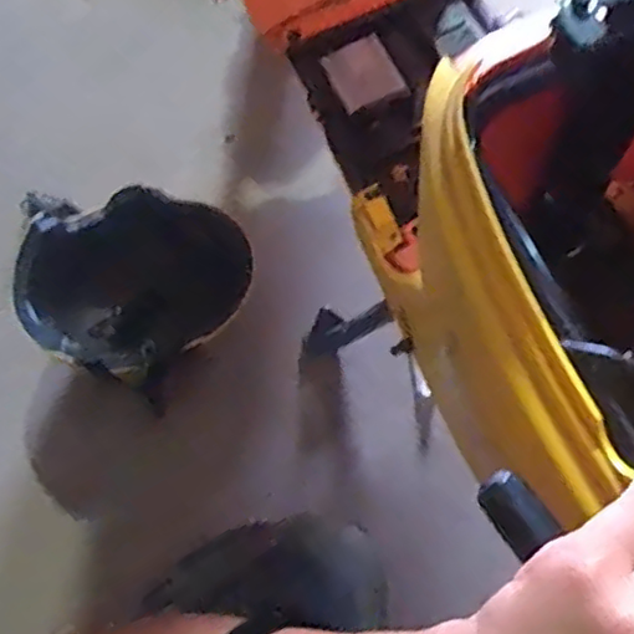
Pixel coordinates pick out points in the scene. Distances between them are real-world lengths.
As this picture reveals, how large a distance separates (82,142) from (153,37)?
19.7cm

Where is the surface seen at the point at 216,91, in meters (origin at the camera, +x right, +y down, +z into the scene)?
(-0.160, -0.362, 1.186)

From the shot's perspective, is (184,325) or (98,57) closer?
(184,325)

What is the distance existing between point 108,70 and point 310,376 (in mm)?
613

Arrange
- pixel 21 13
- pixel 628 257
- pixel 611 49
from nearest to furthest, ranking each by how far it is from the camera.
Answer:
pixel 611 49, pixel 628 257, pixel 21 13

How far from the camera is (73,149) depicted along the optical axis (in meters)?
1.171

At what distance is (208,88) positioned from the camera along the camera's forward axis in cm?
118.1

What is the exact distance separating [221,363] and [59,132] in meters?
0.514

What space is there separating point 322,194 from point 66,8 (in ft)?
1.679

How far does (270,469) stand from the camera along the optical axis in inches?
34.97

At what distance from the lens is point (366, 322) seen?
0.874m

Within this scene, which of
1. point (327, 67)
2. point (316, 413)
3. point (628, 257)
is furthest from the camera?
point (316, 413)

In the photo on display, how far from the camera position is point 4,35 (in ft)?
3.632

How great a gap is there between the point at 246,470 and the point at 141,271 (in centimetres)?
27.4

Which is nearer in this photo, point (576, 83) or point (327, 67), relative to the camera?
point (576, 83)

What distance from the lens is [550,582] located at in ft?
0.711

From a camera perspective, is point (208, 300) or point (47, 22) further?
point (47, 22)

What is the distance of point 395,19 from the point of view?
82.9cm

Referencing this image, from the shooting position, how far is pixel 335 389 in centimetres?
89.0

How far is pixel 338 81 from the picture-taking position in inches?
31.24

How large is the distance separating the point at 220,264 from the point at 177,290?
6.3cm

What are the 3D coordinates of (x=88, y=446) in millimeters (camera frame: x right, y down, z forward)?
(-277, 158, 901)

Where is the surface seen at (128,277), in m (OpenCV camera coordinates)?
(-0.230, -0.048, 0.905)
